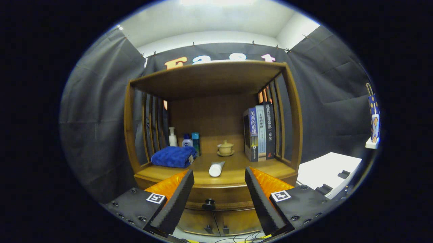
1. Which of these is closer to the viewer: the cabinet @ x=216, y=189 or the countertop @ x=236, y=173?
the cabinet
2. From the camera's viewpoint, is pixel x=154, y=61 closer in than pixel x=195, y=87? True or false?
false
3. Which is closest to the camera between pixel x=186, y=117 and pixel x=293, y=119?
pixel x=293, y=119
4. What is the true 3D distance from pixel x=249, y=105 to pixel x=154, y=61 in cm?
147.8 centimetres
5. The white tube @ x=215, y=168 — depth in cm?
33.6 centimetres
6. How distant is the cabinet @ x=216, y=189 from the white tube @ x=215, y=168 in cm?
8.3 centimetres
